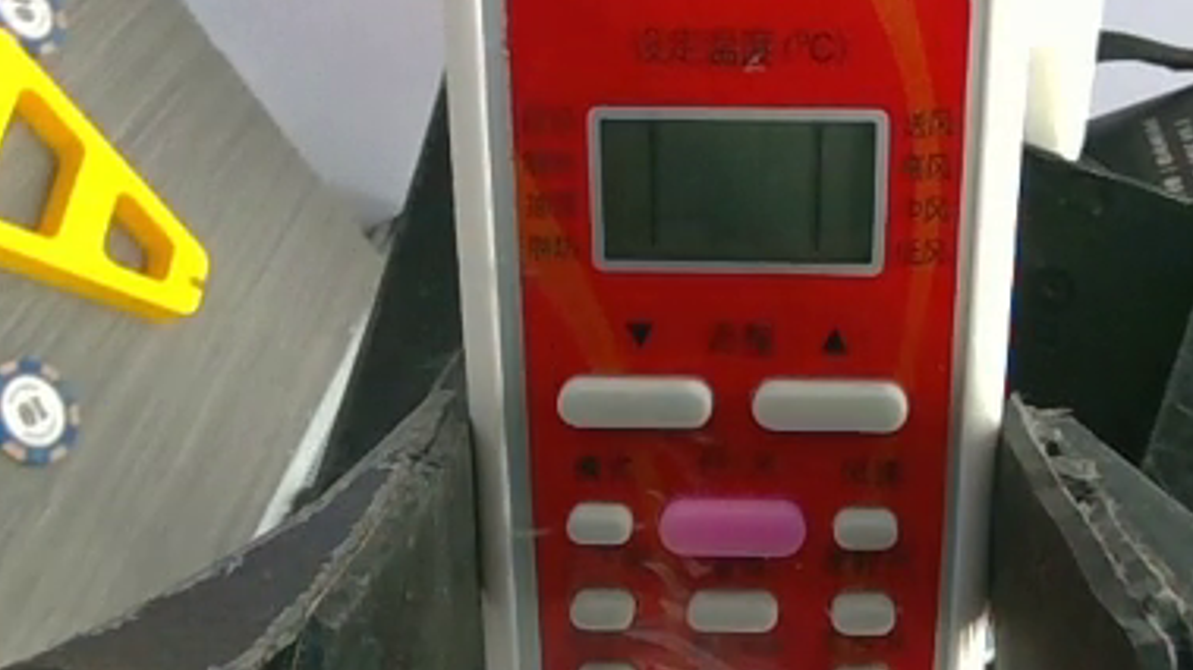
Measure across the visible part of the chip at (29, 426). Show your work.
Real size ≈ 3.9 cm
Edges: (29, 360), (29, 463)
Size in pixels = 463 - 360 = 103 px
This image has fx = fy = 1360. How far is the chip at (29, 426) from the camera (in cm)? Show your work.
Distance = focal length × real size / size in pixels = 1360 × 3.9 / 103 = 51.5 cm
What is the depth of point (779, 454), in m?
0.138
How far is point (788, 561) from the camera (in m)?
0.141
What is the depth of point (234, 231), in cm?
64.3
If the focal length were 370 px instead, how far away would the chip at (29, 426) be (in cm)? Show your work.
Distance = focal length × real size / size in pixels = 370 × 3.9 / 103 = 14.0 cm
